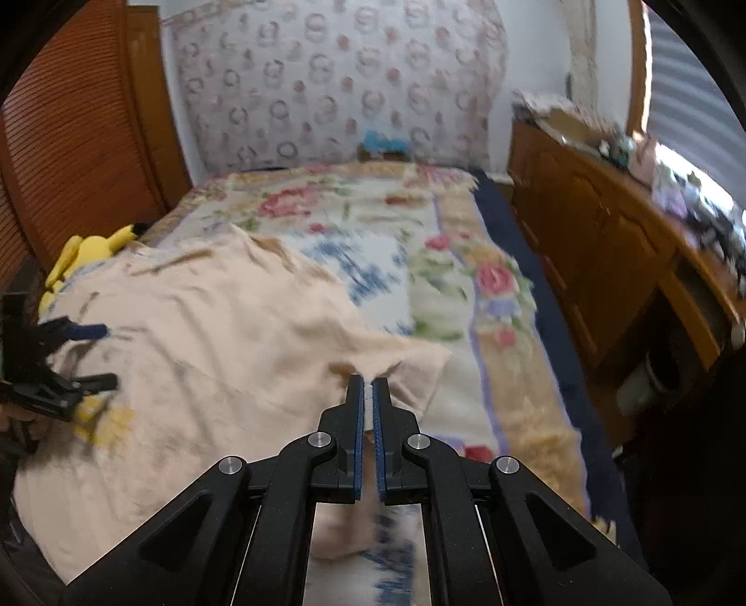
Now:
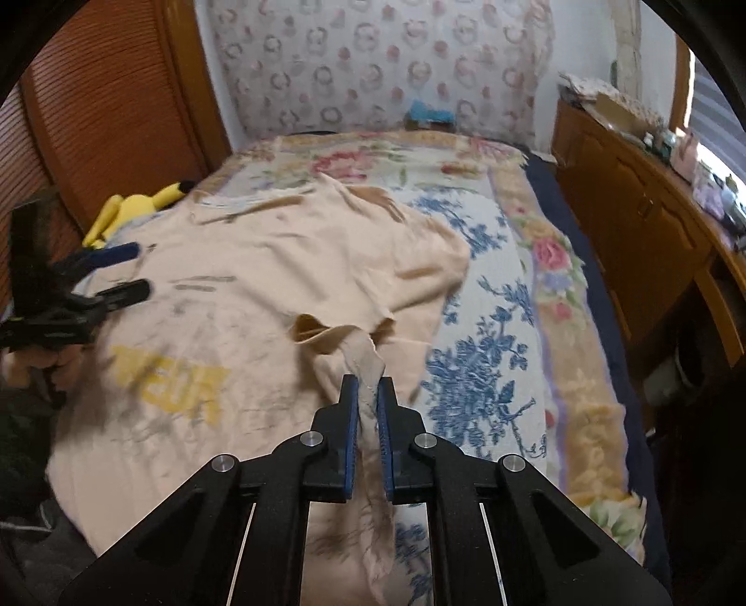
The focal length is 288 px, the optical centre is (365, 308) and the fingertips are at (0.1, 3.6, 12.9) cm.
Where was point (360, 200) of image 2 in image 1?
[260, 251]
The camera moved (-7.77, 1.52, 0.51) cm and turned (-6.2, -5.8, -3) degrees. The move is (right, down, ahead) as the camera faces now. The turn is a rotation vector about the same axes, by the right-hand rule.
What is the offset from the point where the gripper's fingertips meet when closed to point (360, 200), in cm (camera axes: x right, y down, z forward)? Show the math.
In image 1: (260, 251)
Lens distortion: too large to triangulate
Depth by eye ≈ 30.3 cm
Right of the camera ≈ -0.6 cm
Down from the camera ≈ -12.0 cm
From the fingertips = (right, down, depth) - fingertips = (-0.6, -12.0, 30.3) - (0.1, 3.6, 12.9) = (-0.7, -15.6, 17.4) cm
Is that point where the fingertips would close? no
